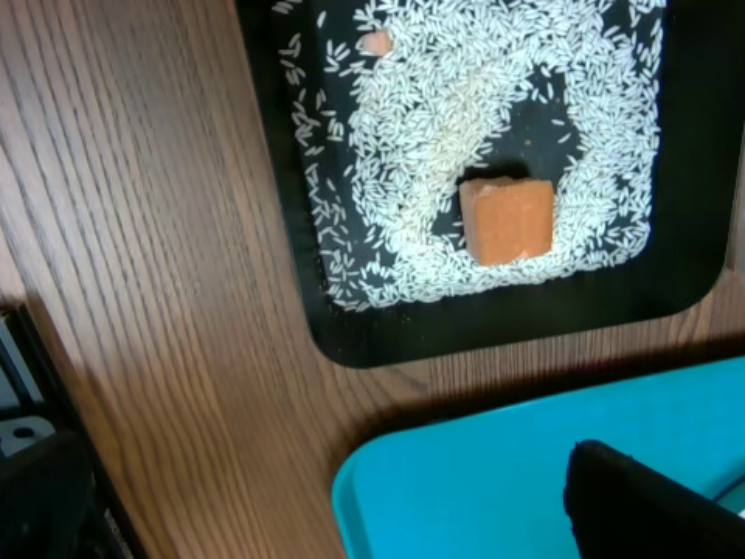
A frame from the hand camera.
Determine if the black tray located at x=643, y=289 is positioned left of the end effector. (yes/no)
Answer:
No
Where does the small orange food cube located at x=508, y=207 sit, left or right, with respect to the gripper?
Answer:
right
After a 0.4 m push forward along its pointing axis, is the end effector still shy of the black tray? (yes/no)
Answer:
No
how far forward must the claw go to be level with the small orange food cube located at x=508, y=207
Give it in metres. Roughly is fine.
Answer:
0.14
